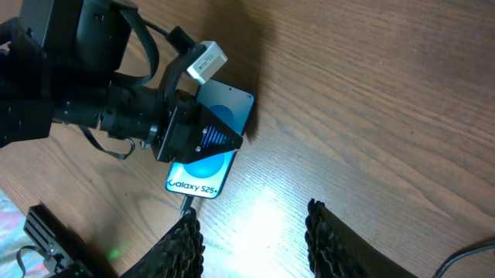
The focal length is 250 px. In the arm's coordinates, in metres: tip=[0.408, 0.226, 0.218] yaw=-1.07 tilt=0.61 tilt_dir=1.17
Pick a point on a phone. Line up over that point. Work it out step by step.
Phone: pixel (196, 178)
Spot straight below the gripper: (319, 173)
Error right in the image ≈ -0.145 m
Error up in the image ≈ -0.009 m
Image right, in the arm's axes = (cos(yaw), sin(yaw)) = (cos(-1.07), sin(-1.07)) = (0.480, -0.877)
Image up, in the arm's axes = (-sin(yaw), cos(yaw)) = (0.877, 0.480)
Move = error right × image right + error up × image up = -0.145 × (0.480, -0.877) + (-0.009) × (0.877, 0.480) = (-0.077, 0.123) m
New position = tip + move = (0.408, 0.226) + (-0.077, 0.123) = (0.331, 0.349) m
Length of the move = √((-0.077)² + 0.123²) = 0.145 m
Lined up already (within 0.02 m)? 0.145 ≥ 0.02, so no
